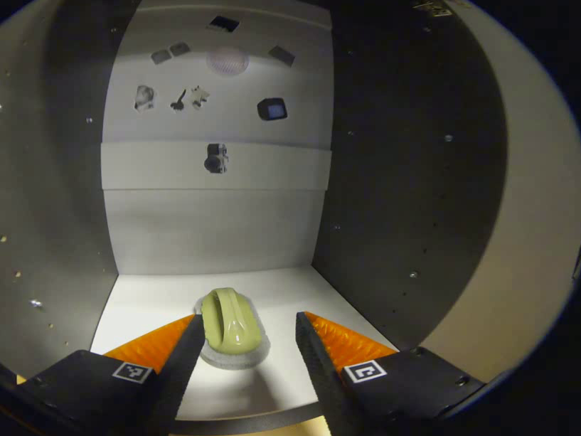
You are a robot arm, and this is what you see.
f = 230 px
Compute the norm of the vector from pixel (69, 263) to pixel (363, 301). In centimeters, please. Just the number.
36.9
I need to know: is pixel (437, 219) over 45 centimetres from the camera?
no
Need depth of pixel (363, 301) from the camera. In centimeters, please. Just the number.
29.8
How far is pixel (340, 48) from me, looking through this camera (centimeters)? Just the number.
28.1
